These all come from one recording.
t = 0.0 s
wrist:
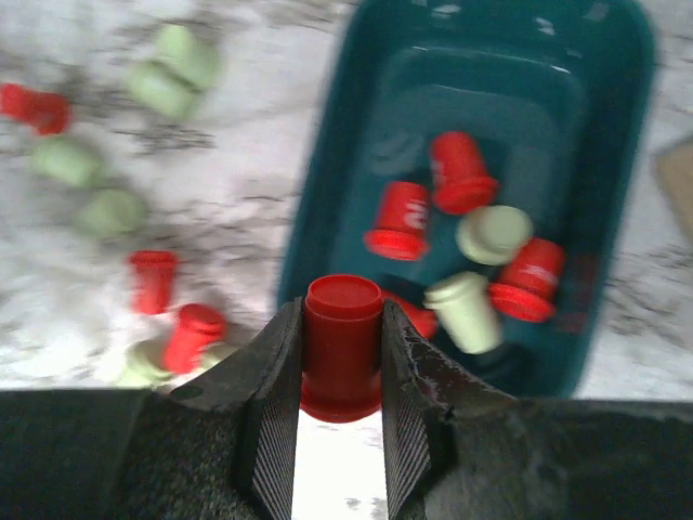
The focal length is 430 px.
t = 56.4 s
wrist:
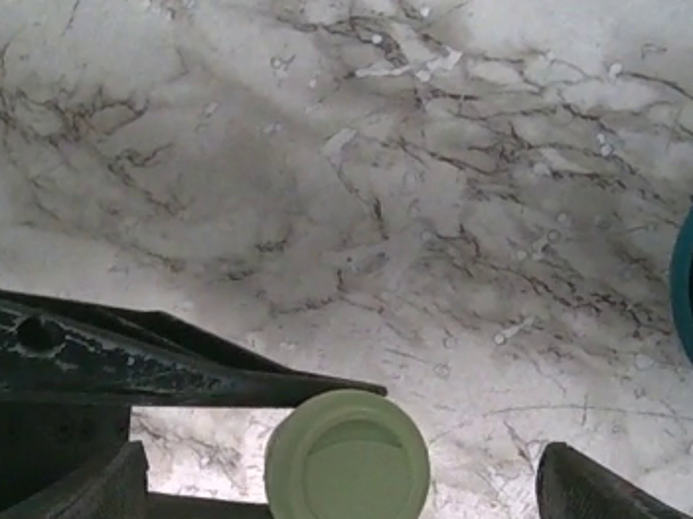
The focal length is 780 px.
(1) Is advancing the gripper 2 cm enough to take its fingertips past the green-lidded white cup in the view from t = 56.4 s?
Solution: Yes
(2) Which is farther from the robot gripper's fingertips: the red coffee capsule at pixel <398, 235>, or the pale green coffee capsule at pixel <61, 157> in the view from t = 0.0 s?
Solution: The pale green coffee capsule
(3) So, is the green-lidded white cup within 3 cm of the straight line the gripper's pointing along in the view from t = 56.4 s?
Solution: Yes
